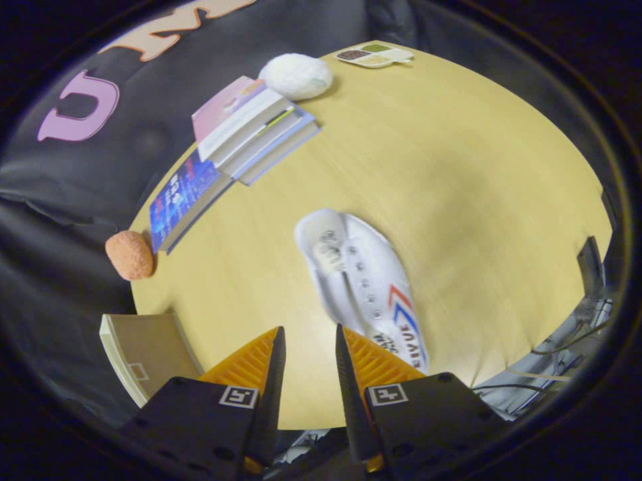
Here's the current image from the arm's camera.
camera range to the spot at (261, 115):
26.4 centimetres
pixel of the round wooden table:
(467, 201)
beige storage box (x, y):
(144, 351)
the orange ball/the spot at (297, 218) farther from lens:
the orange ball
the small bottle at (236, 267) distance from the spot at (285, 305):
small bottle not visible
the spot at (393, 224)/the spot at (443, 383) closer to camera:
the spot at (443, 383)
